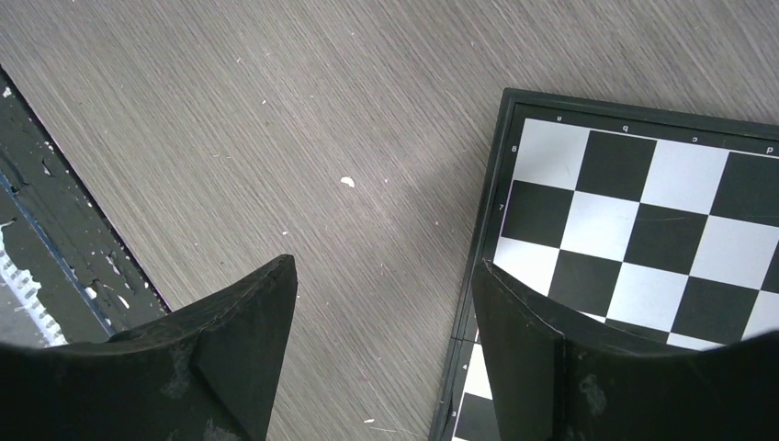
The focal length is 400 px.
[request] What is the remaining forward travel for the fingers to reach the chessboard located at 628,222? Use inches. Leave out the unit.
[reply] 2.4
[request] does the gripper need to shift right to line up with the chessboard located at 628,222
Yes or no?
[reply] Yes
